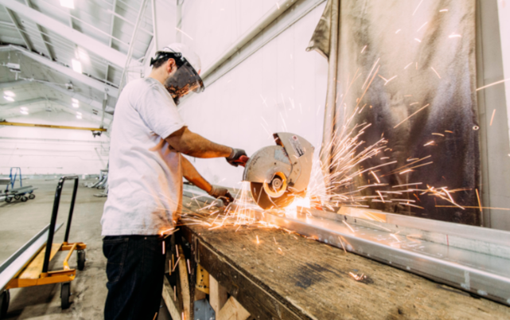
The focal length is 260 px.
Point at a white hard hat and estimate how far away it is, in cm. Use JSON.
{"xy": [184, 54], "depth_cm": 138.5}
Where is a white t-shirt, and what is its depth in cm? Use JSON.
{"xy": [142, 162], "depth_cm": 108.0}
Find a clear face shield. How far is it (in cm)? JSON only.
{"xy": [184, 82], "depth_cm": 135.5}
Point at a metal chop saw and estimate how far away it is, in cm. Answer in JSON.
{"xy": [280, 171], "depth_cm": 112.8}
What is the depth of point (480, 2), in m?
1.091
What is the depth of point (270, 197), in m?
1.170
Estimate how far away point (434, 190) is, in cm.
114.4
